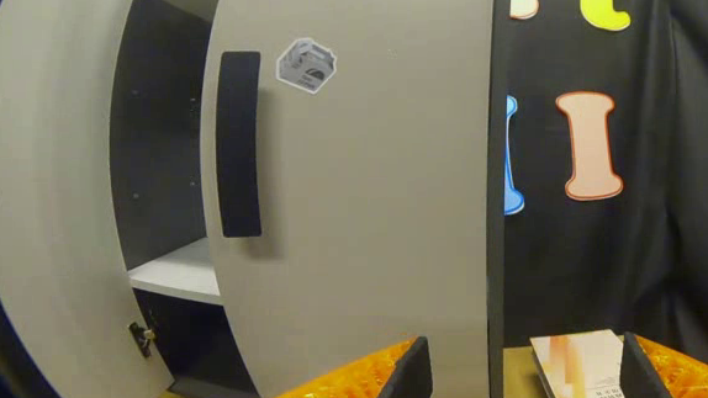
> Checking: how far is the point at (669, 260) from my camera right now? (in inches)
31.7 inches
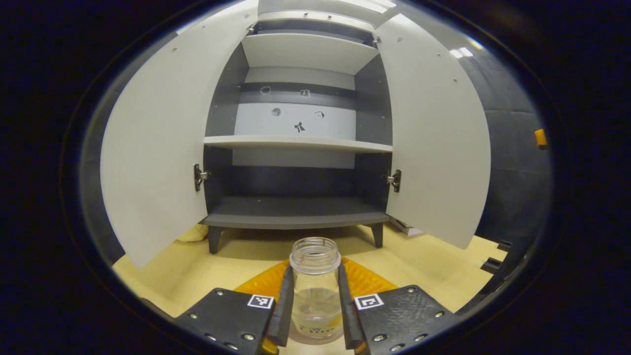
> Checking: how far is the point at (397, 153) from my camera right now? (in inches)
14.2 inches
